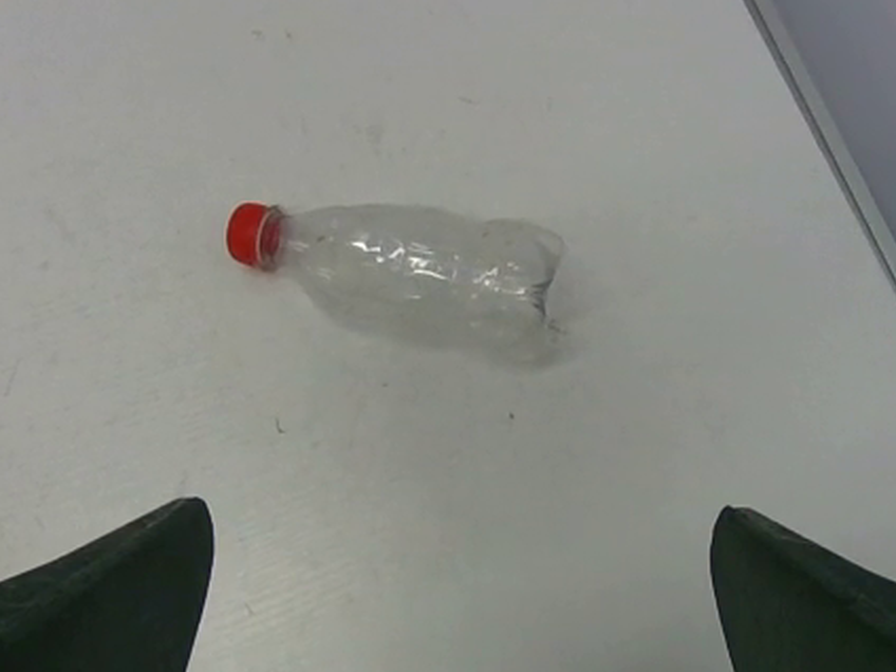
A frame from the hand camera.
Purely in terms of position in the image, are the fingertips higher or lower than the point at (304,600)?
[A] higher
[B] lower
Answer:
[A] higher
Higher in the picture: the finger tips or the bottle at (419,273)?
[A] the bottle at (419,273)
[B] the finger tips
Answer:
[A] the bottle at (419,273)
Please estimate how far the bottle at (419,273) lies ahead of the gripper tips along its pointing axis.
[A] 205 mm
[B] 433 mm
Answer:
[A] 205 mm
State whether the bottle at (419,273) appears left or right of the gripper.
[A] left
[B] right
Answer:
[A] left
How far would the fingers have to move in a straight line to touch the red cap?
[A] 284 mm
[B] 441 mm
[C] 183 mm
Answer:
[A] 284 mm
